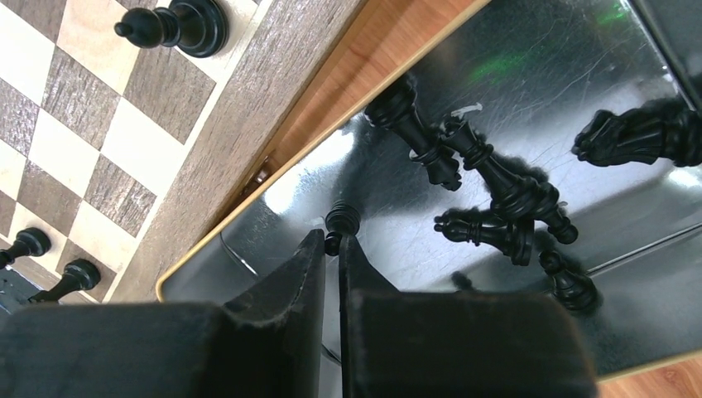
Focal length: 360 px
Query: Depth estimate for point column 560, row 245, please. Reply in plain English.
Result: The depth is 14.5 centimeters.
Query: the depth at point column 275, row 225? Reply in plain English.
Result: 17.4 centimeters, roughly.
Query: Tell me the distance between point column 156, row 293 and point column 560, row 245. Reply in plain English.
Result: 19.2 centimeters
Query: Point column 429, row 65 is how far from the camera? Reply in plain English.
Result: Around 12.7 centimeters.
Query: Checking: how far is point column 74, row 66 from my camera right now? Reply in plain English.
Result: I'd estimate 13.6 centimeters.
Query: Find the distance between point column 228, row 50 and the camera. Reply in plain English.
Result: 12.0 centimeters from the camera.
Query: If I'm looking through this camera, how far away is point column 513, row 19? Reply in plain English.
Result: Estimated at 11.6 centimeters.
